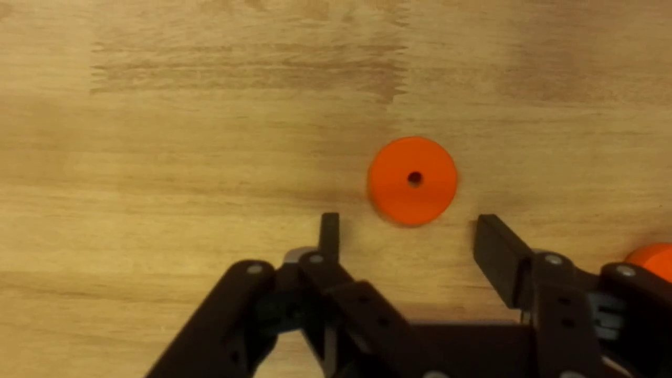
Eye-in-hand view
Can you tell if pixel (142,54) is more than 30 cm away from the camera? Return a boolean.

false

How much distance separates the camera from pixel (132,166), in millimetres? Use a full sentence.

Measured from the camera, pixel (132,166) is 169 mm away.

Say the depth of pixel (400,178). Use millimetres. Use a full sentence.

Pixel (400,178) sits 166 mm from the camera.

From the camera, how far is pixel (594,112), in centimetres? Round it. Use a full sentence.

The camera sees pixel (594,112) at a depth of 17 cm.

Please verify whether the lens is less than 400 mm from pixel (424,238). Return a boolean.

true

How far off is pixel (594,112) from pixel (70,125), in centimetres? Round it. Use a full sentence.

In the real scene, pixel (70,125) and pixel (594,112) are separated by 23 cm, point to point.

